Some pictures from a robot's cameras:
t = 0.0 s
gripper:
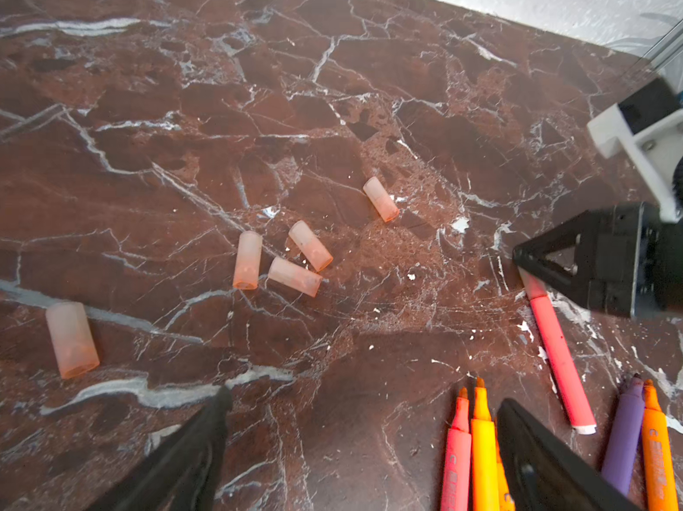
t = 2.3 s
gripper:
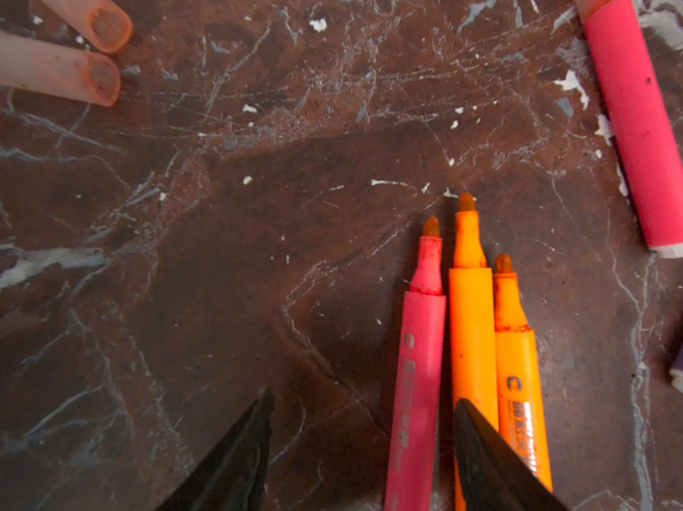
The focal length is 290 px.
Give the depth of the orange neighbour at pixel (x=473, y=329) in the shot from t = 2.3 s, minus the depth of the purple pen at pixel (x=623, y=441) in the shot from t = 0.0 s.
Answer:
-11.7cm
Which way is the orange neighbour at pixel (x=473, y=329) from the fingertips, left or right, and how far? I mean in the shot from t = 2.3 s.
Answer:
4.0cm right
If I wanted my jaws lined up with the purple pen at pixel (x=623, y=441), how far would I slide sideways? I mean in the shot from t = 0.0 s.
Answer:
20.1cm right
